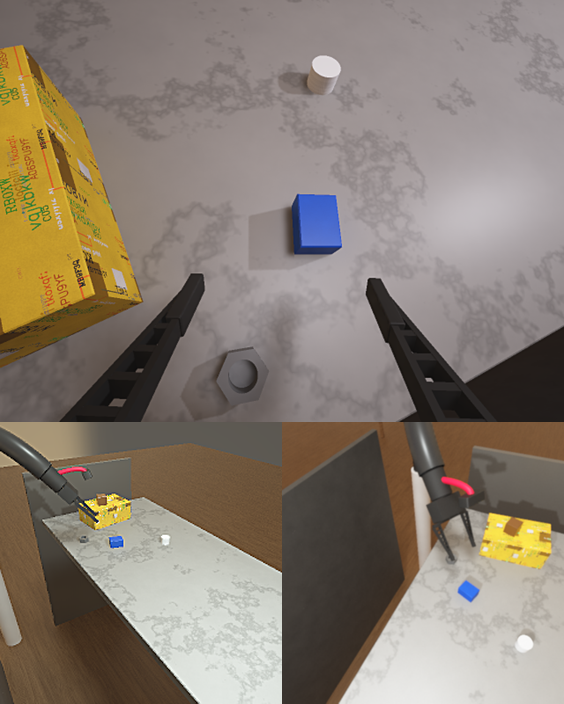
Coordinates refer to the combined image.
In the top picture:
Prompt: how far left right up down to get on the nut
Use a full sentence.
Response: The horizontal and vertical correction to target the nut is 2.2 cm to the left and 9.8 cm down.

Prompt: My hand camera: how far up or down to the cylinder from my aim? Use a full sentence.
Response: The up/down offset of the cylinder from the tool axis, in the gripper frame, is 11.9 cm up.

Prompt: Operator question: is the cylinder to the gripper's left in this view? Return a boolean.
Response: False

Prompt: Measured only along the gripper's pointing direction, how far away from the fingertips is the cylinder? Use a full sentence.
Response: To be level with the cylinder, the gripper must still advance 21.5 cm.

